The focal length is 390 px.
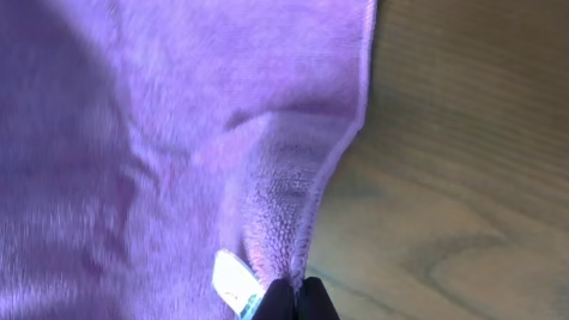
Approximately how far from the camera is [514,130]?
22.1 cm

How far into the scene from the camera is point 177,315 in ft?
0.83

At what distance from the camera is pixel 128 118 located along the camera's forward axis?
0.846ft

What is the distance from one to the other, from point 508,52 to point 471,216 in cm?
9.7

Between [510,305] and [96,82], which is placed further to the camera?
[96,82]

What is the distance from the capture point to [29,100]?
0.27 meters

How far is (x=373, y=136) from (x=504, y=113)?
7.6 cm

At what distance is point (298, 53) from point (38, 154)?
188 mm

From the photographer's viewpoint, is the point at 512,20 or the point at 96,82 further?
the point at 96,82

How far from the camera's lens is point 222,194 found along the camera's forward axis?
24.5 centimetres

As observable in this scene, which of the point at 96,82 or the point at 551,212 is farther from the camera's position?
the point at 96,82

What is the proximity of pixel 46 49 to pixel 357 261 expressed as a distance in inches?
9.74

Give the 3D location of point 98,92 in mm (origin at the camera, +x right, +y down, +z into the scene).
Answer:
(-123, -44, 260)

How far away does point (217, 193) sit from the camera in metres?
0.25

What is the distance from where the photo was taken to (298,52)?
23.5cm

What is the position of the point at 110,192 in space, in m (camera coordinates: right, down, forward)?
(-0.116, 0.022, 0.262)

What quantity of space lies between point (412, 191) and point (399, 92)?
2.33 inches

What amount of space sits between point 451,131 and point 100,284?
0.25 m

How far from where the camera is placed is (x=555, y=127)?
218mm

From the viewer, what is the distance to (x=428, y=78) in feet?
0.74

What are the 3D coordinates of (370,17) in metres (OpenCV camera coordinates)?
(0.050, -0.083, 0.226)
